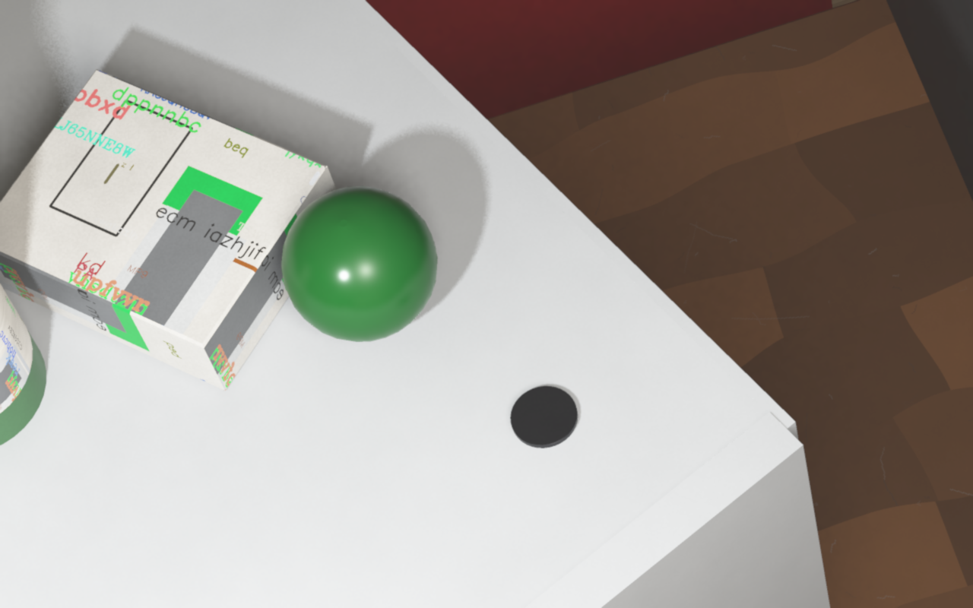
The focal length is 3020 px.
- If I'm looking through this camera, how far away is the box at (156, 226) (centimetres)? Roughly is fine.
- The distance from the camera to the box at (156, 226) is 92 centimetres.
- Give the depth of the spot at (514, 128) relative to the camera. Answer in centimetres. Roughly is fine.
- The spot at (514, 128) has a depth from the camera of 133 centimetres.
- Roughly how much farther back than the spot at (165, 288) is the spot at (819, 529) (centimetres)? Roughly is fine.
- The additional distance from the camera to the spot at (819, 529), beyond the spot at (165, 288), is 30 centimetres.
